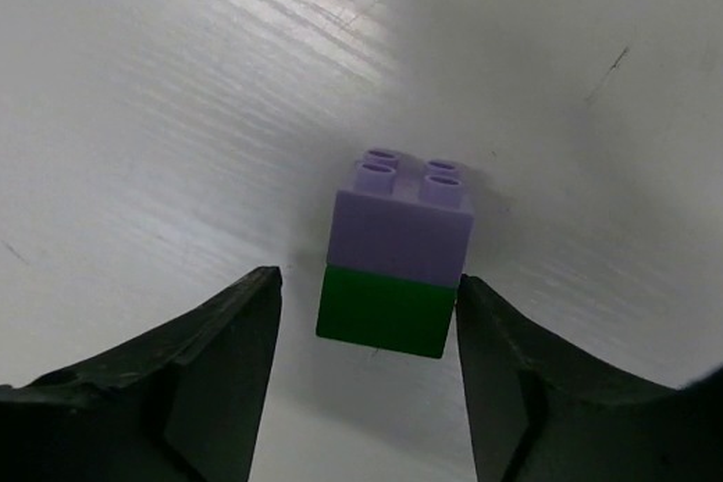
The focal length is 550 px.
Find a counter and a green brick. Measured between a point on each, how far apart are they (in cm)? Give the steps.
Counter: at (136, 79), depth ≈ 15.0 cm
Green brick: at (387, 313), depth ≈ 13.0 cm
Difference across the image ≈ 9.2 cm
Depth difference = 15.0 − 13.0 = 2.0 cm
Total distance = √(difference across the image² + depth difference²) = √(9.2² + 2.0²) = 9.4 cm
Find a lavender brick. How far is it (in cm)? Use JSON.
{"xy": [403, 225], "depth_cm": 12.3}
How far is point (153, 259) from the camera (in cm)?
16.7
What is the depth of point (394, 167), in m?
0.138
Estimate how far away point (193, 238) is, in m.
0.164
